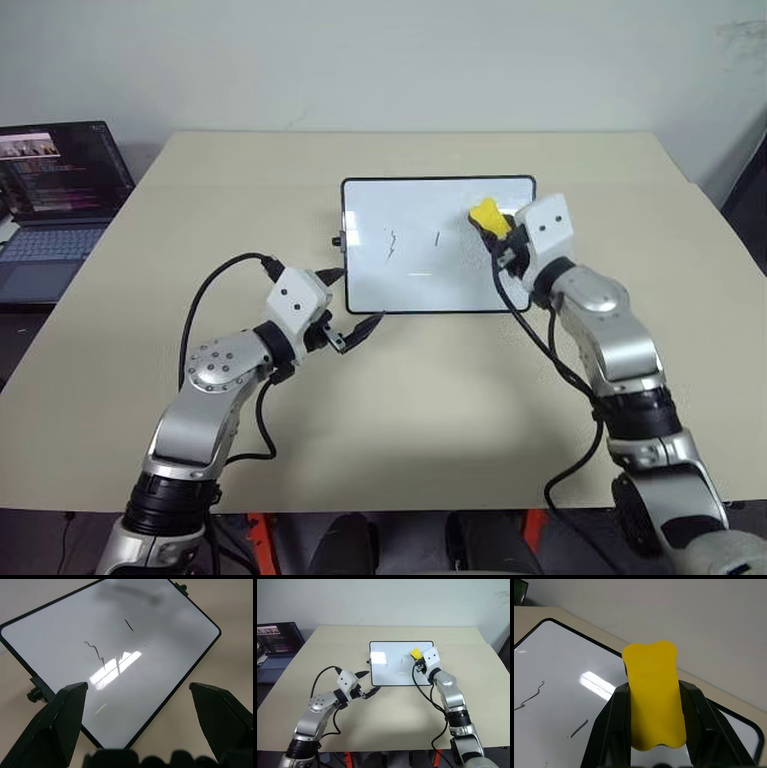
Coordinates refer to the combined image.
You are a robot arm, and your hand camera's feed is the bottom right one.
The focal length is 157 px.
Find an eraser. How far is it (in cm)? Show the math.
Location: (654, 697)
Edge pixels: (648, 644), (659, 744)
Span in pixels = sqrt((659 - 648)**2 + (744 - 644)**2) = 101 px
True span ~ 6.1 cm
Depth = focal length * true span / span in pixels = 157 * 6.1 / 101 = 9.5 cm
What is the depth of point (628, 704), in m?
0.080
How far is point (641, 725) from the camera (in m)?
0.084
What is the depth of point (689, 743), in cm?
7.7
